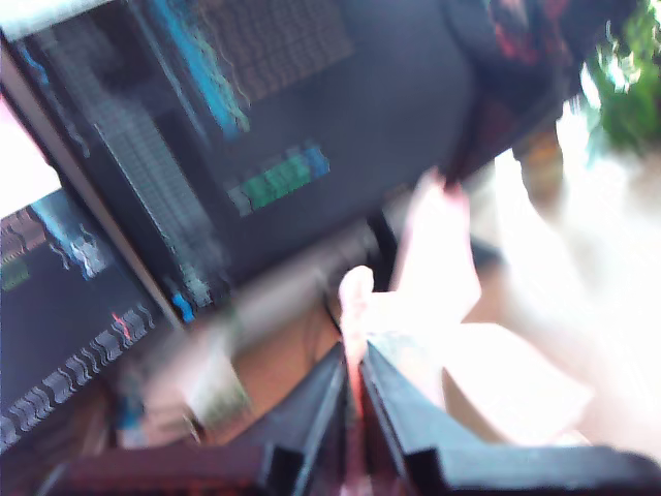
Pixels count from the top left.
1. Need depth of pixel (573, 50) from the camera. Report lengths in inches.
10.1 inches
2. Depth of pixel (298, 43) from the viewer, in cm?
45.1 centimeters
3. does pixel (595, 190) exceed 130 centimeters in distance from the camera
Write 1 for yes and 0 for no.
0
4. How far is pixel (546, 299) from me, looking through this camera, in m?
0.491 meters
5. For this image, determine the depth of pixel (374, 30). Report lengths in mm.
470 millimeters
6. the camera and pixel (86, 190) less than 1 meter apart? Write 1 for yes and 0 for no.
1
